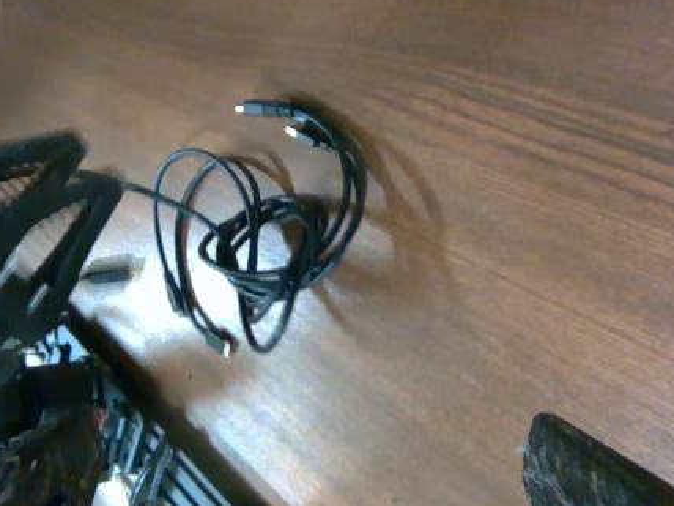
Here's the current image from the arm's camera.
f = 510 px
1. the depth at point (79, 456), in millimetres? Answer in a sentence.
Point (79, 456) is at a depth of 82 millimeters.
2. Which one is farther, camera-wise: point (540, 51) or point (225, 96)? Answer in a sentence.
Checking point (540, 51) against point (225, 96), the farther from the camera turns out to be point (225, 96).
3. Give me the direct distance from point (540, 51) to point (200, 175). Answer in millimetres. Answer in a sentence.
distance from point (540, 51) to point (200, 175) is roughly 299 millimeters
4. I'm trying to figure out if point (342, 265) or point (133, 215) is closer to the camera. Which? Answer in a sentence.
Comparing point (342, 265) with point (133, 215), the nearer to the camera is point (342, 265).
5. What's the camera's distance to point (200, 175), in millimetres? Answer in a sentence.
Point (200, 175) is at a depth of 464 millimeters.
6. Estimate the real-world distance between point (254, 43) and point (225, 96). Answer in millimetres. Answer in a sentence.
The distance of point (254, 43) from point (225, 96) is about 52 millimeters.
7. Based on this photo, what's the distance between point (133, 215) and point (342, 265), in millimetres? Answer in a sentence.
The segment joining point (133, 215) and point (342, 265) has a length of 277 millimeters.
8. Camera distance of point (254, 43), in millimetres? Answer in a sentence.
Along the camera's viewing axis, point (254, 43) is 430 millimeters out.
